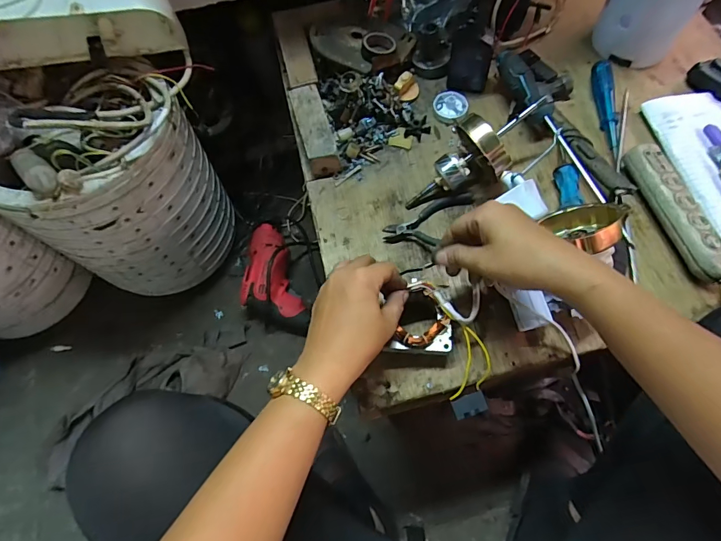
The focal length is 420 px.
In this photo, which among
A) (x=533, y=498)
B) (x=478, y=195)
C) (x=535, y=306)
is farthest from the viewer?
(x=533, y=498)

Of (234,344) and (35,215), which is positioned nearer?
(35,215)

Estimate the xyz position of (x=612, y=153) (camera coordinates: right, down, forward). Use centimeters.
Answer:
(31.8, -14.7, 50.8)

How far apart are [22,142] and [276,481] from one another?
0.59 m

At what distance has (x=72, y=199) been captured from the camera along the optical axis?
53.0cm

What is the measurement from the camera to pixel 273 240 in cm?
82.5

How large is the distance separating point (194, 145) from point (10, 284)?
0.37m

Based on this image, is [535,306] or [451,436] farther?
[451,436]

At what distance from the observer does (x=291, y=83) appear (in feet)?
1.86

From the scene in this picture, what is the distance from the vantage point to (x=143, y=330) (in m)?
0.84

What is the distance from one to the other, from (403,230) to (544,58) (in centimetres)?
35.4

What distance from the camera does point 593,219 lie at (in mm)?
430

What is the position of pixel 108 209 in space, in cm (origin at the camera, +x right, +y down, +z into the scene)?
(-32.6, -7.9, 56.0)

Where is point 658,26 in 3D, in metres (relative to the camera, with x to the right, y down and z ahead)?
(0.382, -0.311, 0.511)

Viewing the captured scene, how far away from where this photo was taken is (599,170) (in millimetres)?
474

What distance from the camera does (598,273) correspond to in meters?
0.29

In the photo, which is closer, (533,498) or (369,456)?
(533,498)

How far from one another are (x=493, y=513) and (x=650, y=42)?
2.387 ft

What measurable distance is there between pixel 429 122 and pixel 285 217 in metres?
0.43

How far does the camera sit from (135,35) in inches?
23.55

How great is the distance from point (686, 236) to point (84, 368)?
3.242 ft

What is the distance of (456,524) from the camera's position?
65.9 cm

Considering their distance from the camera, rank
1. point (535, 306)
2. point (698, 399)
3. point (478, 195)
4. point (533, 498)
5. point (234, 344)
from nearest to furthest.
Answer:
point (698, 399) < point (535, 306) < point (478, 195) < point (533, 498) < point (234, 344)
